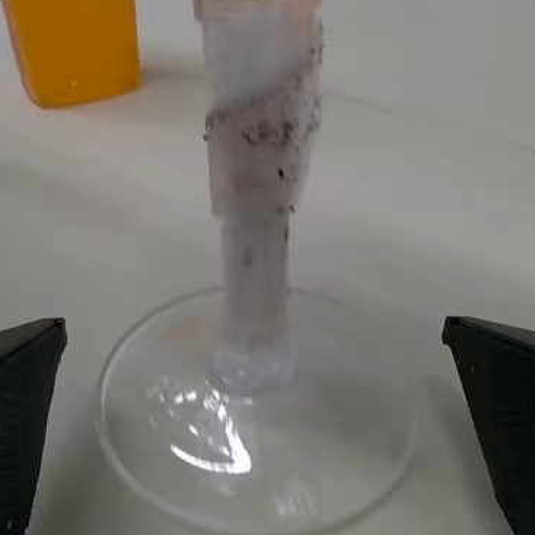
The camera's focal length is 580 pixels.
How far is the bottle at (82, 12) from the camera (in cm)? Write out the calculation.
Real span ≈ 5.7 cm
Edges: (7, 20), (134, 7)
Span in pixels = √((134 - 7)² + (20 - 7)²) = 128 px
Depth = focal length × real span / span in pixels = 580 × 5.7 / 128 = 25.8 cm
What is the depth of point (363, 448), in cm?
10.6
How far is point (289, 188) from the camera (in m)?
0.093
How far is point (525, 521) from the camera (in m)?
0.078
